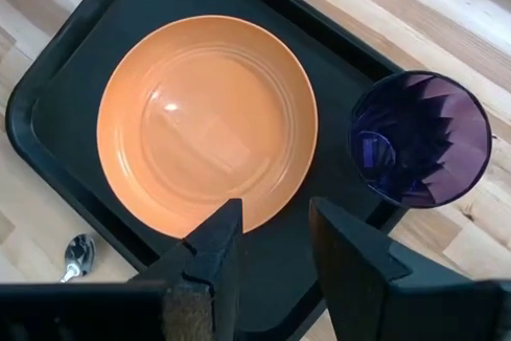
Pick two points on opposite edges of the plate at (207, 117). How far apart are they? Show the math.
Physical size: about 24.8 cm
Edge pixels: (97, 134), (315, 116)
Apparent size = sqrt((315 - 97)^2 + (134 - 116)^2) = 219 px
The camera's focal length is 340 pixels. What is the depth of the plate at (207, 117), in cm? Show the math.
Distance = focal length * physical size / apparent size = 340 * 24.8 / 219 = 38.5 cm
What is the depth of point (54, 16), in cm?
45.4
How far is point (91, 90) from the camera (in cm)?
43.4
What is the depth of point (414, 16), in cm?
38.4
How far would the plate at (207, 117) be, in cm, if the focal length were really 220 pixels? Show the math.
Distance = focal length * physical size / apparent size = 220 * 24.8 / 219 = 24.9 cm
